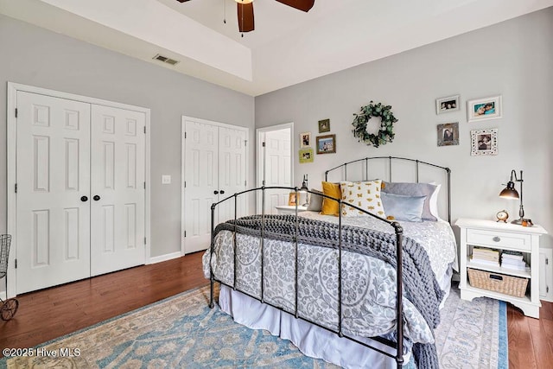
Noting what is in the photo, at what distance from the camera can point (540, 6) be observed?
235cm

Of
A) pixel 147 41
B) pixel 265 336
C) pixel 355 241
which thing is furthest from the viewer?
pixel 147 41

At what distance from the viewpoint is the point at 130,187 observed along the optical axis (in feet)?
10.9

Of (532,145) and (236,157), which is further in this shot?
(236,157)

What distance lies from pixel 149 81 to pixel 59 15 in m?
1.11

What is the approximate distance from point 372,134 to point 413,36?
1.12 metres

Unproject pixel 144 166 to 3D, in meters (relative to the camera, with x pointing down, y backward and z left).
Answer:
(-0.24, -3.44, 1.71)

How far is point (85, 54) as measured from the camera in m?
2.95

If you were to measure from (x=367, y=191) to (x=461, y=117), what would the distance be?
1.27m

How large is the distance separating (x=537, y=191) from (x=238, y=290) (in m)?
2.80

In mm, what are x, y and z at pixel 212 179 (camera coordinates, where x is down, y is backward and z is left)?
(-82, -4203, 1007)

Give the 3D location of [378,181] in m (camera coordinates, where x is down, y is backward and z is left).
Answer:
(-0.03, -2.88, -1.11)

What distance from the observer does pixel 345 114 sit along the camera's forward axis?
12.1ft

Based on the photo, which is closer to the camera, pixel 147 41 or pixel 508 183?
pixel 508 183

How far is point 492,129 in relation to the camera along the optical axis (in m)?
2.63

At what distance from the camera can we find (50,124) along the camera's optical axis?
8.88 ft

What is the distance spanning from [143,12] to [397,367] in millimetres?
3728

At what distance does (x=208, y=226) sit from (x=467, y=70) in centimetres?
385

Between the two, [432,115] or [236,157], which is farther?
[236,157]

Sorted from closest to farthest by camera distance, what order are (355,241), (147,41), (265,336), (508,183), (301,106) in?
(355,241) → (265,336) → (508,183) → (147,41) → (301,106)

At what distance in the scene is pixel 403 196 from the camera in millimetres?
2676

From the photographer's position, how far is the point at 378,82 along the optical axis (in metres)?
3.40

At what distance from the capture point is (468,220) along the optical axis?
2605mm
